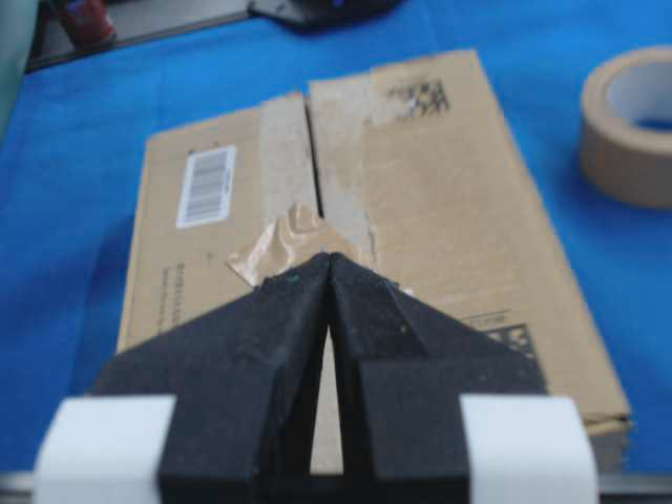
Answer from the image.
The tape seen at column 285, row 247 and the spot at pixel column 78, row 19 sit about 0.519 m from each other.
Taking depth into account, the spot at pixel column 548, row 110 and the spot at pixel column 246, row 111 are 0.235 m apart.
Looking through the camera, the tape seen at column 285, row 247 is about 0.318 m away.
Taking depth into account, the spot at pixel column 565, row 97 and the spot at pixel column 605, row 434 are 0.334 m apart.
